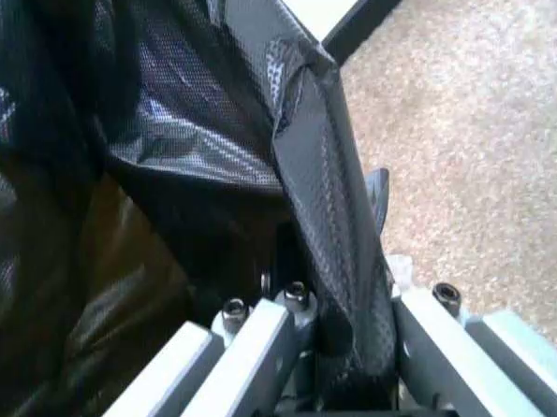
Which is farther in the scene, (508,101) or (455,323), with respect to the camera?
(508,101)

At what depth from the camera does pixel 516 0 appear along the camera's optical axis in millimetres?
333

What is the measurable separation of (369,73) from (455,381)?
40.9cm

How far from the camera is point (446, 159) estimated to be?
347 mm

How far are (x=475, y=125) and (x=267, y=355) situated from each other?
356 mm

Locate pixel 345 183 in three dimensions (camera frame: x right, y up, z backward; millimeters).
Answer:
(19, 5, -86)

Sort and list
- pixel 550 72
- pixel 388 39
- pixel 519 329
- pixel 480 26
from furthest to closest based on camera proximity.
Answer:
1. pixel 388 39
2. pixel 480 26
3. pixel 550 72
4. pixel 519 329

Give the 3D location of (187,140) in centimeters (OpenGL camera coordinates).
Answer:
(-4.2, 2.3, -13.9)

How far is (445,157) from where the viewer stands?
0.35m

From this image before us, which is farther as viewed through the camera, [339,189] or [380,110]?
[380,110]

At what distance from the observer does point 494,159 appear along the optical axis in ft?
1.04

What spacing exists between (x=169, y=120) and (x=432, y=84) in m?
0.34

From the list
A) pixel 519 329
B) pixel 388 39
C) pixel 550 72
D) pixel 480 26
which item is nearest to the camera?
pixel 519 329

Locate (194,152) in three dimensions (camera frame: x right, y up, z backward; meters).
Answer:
(-0.038, 0.019, -0.138)

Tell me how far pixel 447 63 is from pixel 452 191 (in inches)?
4.85

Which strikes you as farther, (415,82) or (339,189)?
(415,82)

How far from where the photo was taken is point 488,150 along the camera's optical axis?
0.32m

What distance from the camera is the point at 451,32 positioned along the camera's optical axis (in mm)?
370

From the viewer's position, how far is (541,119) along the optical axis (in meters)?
0.30

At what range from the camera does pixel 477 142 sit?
0.33 metres

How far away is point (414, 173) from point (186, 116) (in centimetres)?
30.6

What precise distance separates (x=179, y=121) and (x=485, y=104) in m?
0.34

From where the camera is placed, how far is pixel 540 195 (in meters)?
0.28
